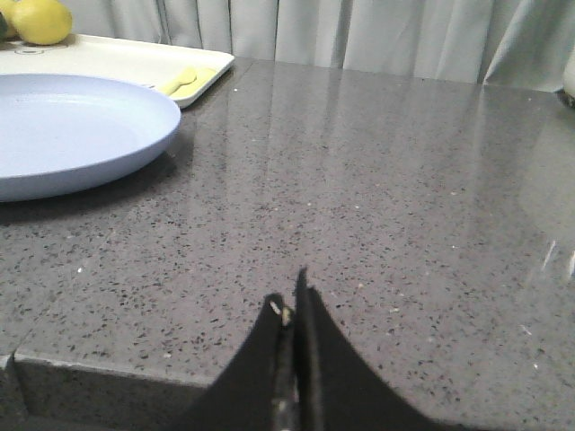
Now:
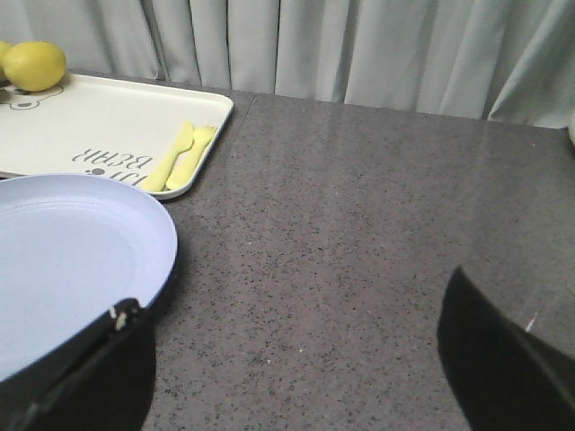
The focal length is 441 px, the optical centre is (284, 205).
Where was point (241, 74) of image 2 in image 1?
[242, 39]
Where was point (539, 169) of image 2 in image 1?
[537, 113]
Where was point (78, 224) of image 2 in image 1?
[78, 117]
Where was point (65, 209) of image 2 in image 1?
[64, 106]
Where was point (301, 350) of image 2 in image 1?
[307, 204]
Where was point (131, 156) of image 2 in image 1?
hidden
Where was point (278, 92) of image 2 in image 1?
[277, 58]
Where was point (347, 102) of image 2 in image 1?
[345, 68]
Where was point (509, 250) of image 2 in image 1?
[515, 157]
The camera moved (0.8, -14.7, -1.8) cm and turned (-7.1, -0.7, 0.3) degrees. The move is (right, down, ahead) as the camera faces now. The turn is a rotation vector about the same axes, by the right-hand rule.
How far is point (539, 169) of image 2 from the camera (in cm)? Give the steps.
Match in image 1: (537, 113)
Lens distortion: small
With the camera's turn undone = (537, 113) rotated by (7.1, 0.7, -0.3) degrees = (553, 52)
Disparity in y = 52 − 169 = -117 px
Pixels from centre = 52 − 205 = -153 px
Depth = (focal length × move down − pixels from centre × move ahead) ÷ disparity = (441 × (-14.7) − (-153) × (-1.8)) ÷ (-117) = (-6482.7 − 275.4) ÷ (-117) = -6758.1 ÷ (-117) = 57.8 cm
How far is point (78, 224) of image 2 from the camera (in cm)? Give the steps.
Match in image 1: (78, 117)
Lens distortion: small
With the camera's turn undone = (78, 117) rotated by (7.1, 0.7, -0.3) degrees = (77, 60)
Disparity in y = 60 − 224 = -164 px
Pixels from centre = 60 − 205 = -145 px
Depth = (focal length × move down − pixels from centre × move ahead) ÷ disparity = (441 × (-14.7) − (-145) × (-1.8)) ÷ (-164) = (-6482.7 − 261) ÷ (-164) = -6743.7 ÷ (-164) = 41.1 cm
